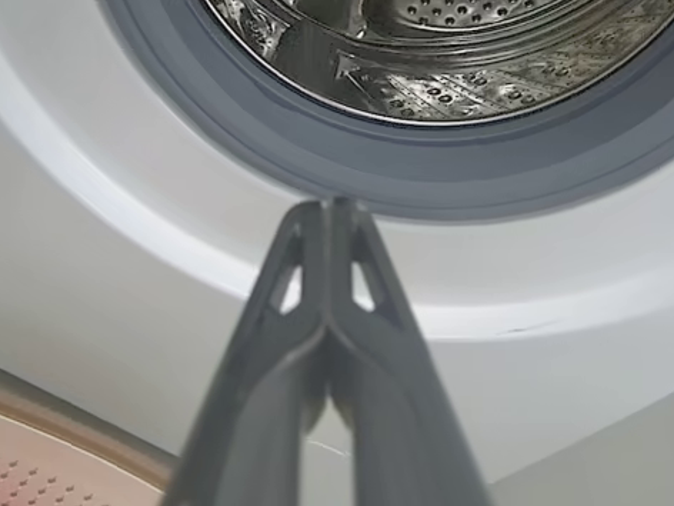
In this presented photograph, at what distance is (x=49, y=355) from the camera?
1.701 feet

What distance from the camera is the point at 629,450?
105.5cm

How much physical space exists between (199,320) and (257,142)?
0.138m

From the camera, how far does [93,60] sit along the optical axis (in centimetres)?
36.7

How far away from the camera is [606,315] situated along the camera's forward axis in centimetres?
41.3

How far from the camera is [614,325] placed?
41.2 cm

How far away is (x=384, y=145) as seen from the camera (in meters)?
0.422

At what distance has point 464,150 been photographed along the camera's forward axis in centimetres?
40.9

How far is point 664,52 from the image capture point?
35.4cm

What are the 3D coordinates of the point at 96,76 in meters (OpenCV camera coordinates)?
(-0.131, -0.095, 0.373)

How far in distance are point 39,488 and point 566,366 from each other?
13.21 inches

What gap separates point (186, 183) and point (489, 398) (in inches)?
9.52

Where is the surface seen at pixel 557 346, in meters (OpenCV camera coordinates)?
(0.132, 0.056, 0.431)

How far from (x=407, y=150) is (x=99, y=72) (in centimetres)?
18.0

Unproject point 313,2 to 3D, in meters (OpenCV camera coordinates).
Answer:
(-0.026, -0.262, 0.714)

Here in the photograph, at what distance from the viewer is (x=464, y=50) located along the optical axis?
0.709m
